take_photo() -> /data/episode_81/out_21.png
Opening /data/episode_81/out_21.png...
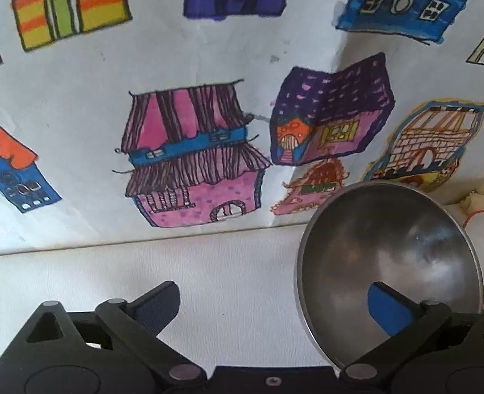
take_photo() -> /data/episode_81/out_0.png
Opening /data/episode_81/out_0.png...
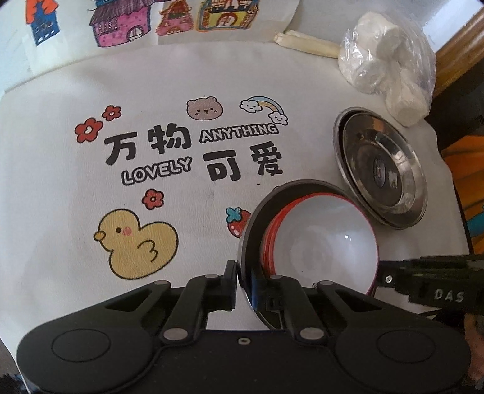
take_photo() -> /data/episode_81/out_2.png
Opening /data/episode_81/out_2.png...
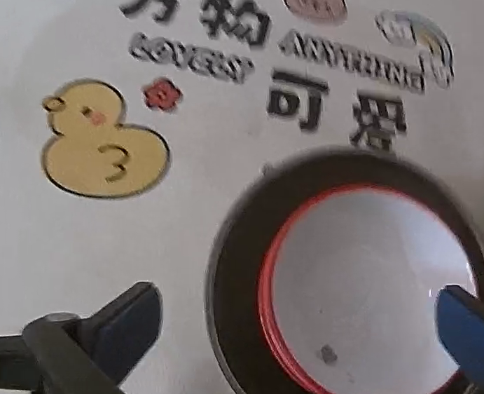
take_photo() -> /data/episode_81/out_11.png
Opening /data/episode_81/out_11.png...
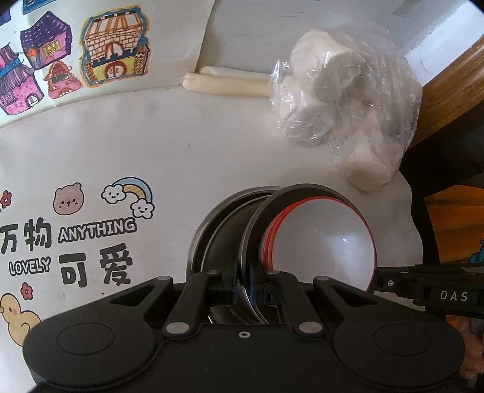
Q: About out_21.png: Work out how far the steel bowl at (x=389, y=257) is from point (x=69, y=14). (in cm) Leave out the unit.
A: 20.3
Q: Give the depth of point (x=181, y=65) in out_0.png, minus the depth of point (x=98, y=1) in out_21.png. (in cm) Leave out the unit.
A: 18.0
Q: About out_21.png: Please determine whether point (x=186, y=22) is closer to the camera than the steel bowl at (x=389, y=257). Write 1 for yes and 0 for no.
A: 1
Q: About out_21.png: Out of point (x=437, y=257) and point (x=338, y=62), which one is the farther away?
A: point (x=437, y=257)
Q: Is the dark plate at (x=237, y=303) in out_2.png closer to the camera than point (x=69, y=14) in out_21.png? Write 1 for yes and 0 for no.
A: 0
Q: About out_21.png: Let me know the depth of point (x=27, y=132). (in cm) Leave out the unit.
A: 10.6
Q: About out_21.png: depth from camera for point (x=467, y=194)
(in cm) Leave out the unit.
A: 21.5
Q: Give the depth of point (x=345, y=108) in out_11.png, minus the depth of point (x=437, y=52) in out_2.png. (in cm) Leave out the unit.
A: -8.5
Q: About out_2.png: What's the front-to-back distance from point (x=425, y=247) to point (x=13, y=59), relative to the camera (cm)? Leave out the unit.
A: 5.5
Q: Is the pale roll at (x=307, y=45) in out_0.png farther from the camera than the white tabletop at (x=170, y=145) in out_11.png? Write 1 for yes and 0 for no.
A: 1
